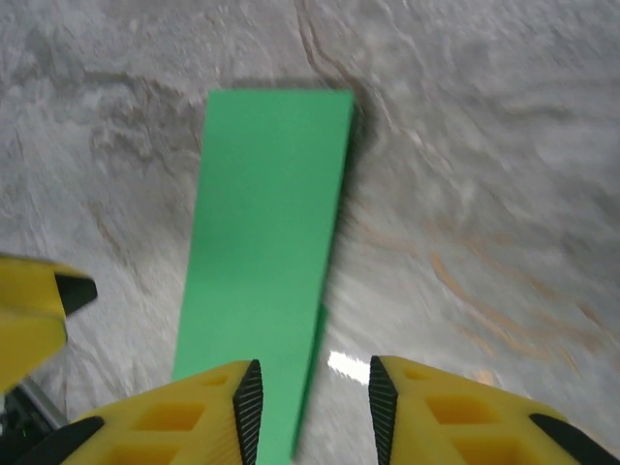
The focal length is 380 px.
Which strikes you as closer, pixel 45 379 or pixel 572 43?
pixel 572 43

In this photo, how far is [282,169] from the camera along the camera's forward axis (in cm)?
18.8

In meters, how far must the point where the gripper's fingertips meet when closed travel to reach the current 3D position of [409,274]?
0.08

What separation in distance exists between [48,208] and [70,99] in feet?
0.39

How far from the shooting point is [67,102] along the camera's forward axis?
36.5 centimetres

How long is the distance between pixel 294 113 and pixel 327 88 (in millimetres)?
21

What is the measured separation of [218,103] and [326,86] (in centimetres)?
6.4

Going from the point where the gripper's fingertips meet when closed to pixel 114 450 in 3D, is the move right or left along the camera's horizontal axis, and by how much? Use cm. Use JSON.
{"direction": "left", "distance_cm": 3.1}

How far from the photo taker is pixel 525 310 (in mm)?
133

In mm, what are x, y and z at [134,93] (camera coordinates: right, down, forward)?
(-137, -108, 290)

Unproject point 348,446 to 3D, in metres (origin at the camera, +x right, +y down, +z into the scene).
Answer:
(0.017, 0.100, 0.177)

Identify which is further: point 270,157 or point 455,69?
point 270,157

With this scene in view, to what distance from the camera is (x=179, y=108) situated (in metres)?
0.25

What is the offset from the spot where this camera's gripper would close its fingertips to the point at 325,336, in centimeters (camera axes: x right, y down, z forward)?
(0.6, 1.5, 9.1)

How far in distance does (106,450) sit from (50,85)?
45.1 cm

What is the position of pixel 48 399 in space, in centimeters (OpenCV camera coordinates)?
(-28.1, 17.9, 40.1)

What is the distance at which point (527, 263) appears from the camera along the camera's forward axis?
0.433ft

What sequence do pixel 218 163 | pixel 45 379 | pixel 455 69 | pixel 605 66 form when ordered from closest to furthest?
pixel 605 66 → pixel 455 69 → pixel 218 163 → pixel 45 379

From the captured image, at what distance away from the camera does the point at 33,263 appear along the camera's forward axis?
0.23 metres

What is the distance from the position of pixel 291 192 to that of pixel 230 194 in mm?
41

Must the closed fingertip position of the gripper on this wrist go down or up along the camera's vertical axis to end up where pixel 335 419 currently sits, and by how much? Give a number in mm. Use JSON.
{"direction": "down", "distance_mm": 55}

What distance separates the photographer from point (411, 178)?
0.16 metres

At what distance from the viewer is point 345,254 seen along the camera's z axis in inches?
6.97

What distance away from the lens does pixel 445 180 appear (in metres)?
0.15

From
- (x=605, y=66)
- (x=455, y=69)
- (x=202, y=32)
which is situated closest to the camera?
(x=605, y=66)

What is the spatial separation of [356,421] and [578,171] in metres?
0.14

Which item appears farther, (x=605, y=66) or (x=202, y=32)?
(x=202, y=32)
